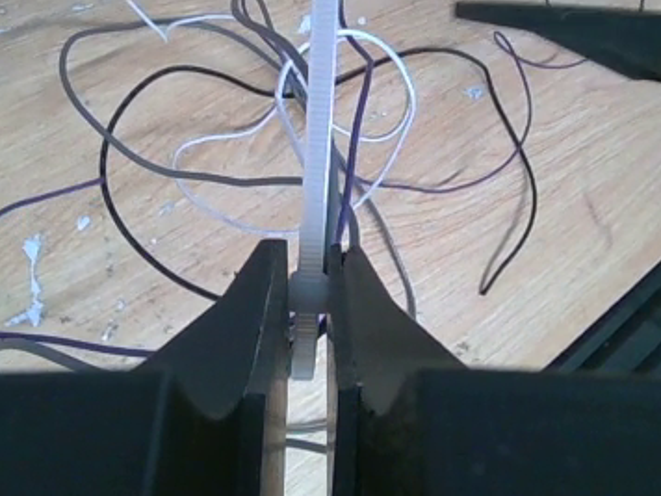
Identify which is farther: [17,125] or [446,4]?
[446,4]

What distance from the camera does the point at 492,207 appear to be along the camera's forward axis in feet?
1.45

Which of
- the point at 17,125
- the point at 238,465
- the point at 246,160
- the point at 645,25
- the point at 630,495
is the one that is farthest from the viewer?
the point at 246,160

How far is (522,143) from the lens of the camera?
1.494 feet

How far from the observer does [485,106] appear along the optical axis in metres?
0.44

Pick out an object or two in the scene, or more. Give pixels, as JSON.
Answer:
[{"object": "tie", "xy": [327, 12]}]

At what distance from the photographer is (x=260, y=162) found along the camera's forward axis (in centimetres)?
37.1

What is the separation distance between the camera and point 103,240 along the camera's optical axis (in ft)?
1.09

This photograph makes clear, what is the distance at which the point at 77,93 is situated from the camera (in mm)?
328

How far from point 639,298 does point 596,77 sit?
0.15 metres

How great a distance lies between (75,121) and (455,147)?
0.22m

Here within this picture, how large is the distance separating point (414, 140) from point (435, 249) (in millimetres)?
64

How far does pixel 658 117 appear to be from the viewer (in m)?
0.52

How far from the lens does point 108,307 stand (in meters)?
0.33

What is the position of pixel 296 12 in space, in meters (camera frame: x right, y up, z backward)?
(-0.019, 0.128, -0.384)

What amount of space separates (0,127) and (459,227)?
0.831 ft

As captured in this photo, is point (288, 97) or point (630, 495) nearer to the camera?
point (630, 495)

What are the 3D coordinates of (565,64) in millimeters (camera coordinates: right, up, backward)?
(156, 122, -478)
